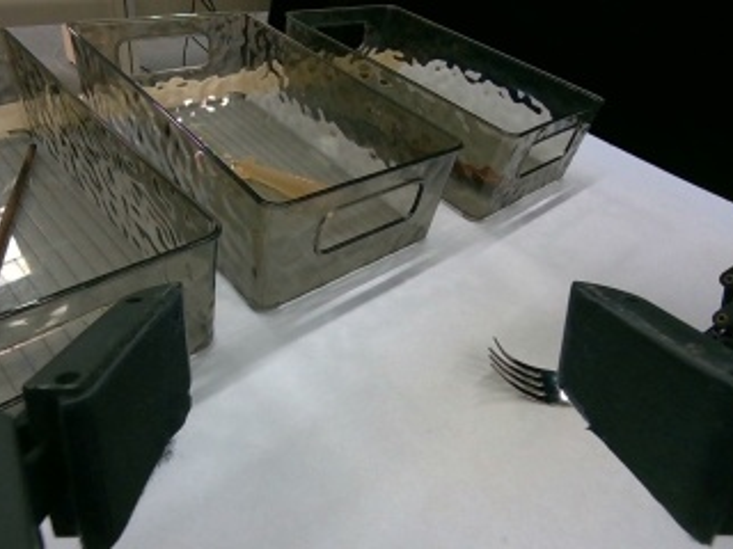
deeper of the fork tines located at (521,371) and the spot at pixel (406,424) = the fork tines located at (521,371)
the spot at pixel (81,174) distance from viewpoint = 31.3 centimeters
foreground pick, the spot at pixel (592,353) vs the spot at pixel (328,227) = the spot at pixel (592,353)
